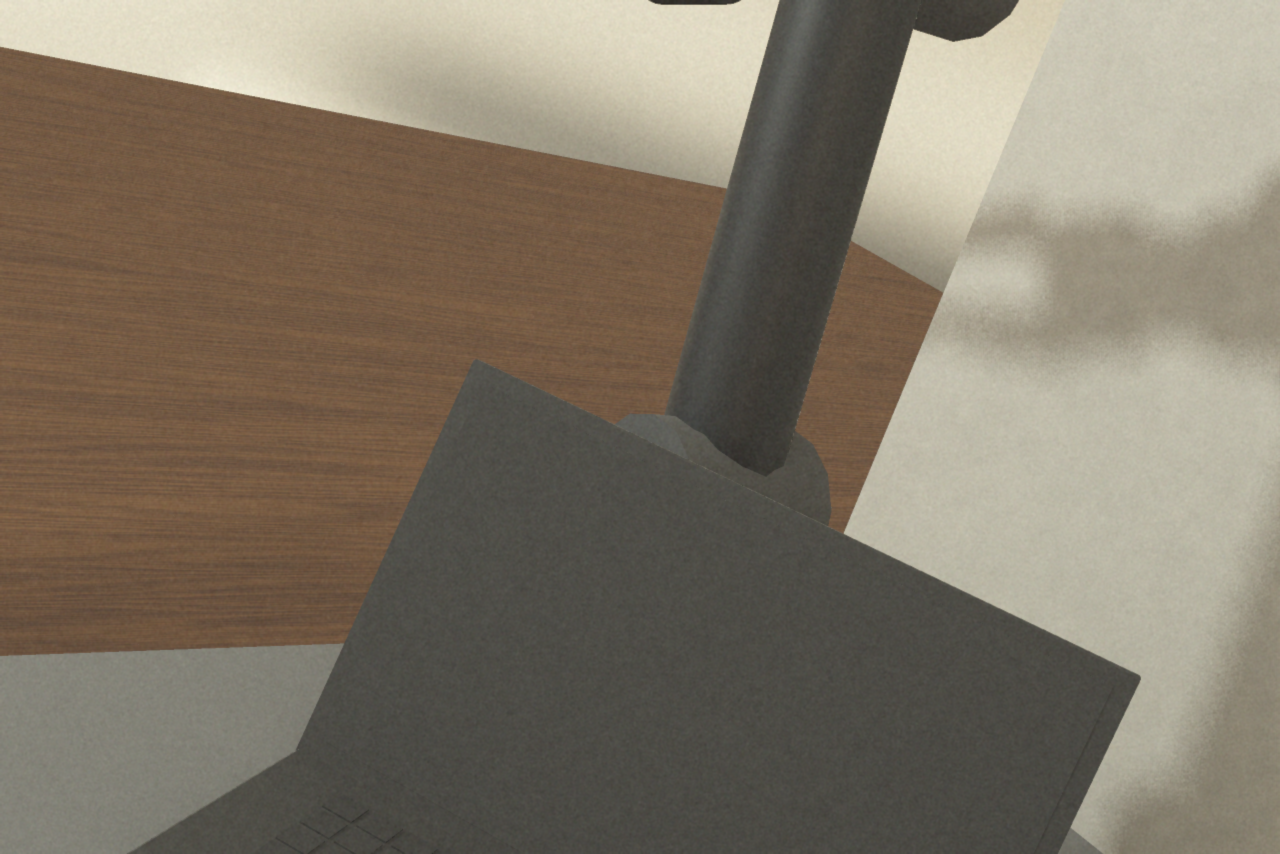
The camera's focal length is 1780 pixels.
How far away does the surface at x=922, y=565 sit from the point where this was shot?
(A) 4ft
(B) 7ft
A
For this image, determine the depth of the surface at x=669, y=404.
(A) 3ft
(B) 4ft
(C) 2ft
A
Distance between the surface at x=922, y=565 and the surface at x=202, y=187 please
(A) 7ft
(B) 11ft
B
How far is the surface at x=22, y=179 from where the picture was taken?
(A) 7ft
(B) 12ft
B
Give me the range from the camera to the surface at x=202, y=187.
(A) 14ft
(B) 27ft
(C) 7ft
A
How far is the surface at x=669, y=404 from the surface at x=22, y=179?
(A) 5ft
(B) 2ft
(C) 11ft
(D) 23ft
C
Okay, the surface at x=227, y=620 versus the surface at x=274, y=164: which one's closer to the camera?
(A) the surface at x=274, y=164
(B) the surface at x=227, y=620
B
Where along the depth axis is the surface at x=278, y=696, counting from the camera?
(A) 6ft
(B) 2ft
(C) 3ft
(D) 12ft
C
